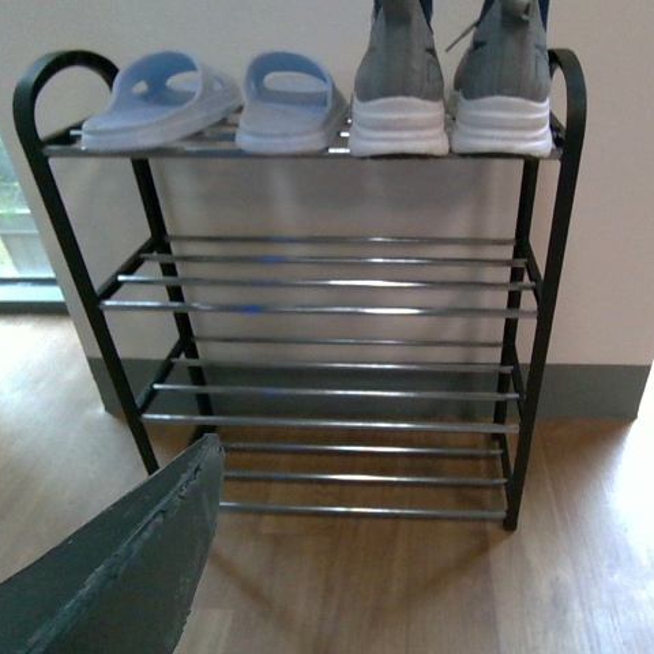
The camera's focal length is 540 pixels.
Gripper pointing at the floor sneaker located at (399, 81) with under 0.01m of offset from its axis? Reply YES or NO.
NO

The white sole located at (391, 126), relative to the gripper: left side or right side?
left

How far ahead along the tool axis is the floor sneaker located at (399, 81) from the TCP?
418mm

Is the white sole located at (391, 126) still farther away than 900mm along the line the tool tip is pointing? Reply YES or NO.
NO

